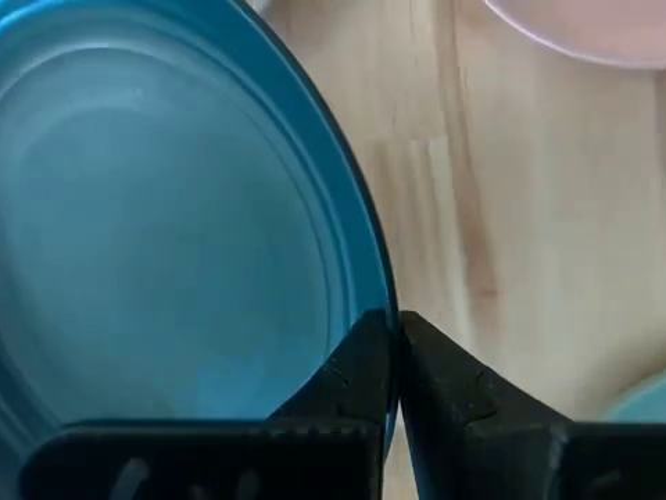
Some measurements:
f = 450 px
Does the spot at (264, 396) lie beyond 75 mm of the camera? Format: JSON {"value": true}
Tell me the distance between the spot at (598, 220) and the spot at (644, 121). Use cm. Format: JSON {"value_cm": 4.9}
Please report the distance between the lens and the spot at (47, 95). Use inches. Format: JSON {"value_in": 5.7}
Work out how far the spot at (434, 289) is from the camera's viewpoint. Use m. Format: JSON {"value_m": 0.234}
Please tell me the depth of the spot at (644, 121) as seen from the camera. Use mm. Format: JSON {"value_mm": 199}
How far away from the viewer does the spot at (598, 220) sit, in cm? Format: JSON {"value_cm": 21.0}
